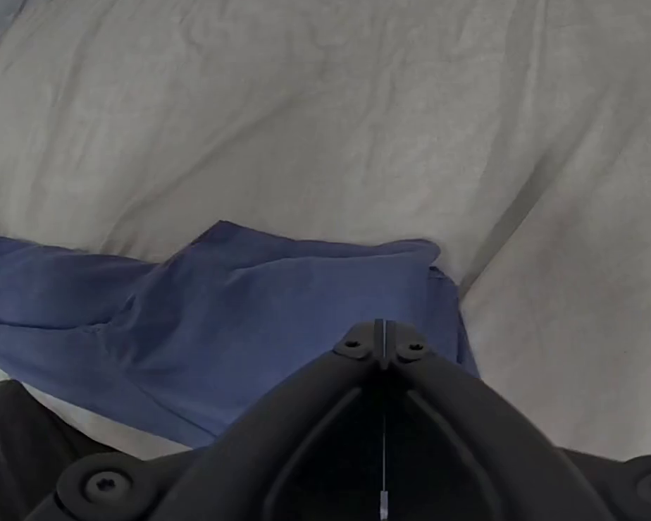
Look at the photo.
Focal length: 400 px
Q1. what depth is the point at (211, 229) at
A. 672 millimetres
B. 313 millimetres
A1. B

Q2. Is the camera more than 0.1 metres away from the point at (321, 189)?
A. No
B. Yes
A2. B

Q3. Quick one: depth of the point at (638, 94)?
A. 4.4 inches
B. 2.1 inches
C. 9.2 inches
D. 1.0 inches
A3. C

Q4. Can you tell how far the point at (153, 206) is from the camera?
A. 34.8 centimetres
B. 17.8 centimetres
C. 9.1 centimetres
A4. A

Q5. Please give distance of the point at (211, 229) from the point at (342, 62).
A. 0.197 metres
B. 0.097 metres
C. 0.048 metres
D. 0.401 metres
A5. A

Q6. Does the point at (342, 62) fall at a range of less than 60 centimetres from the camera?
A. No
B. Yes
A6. B

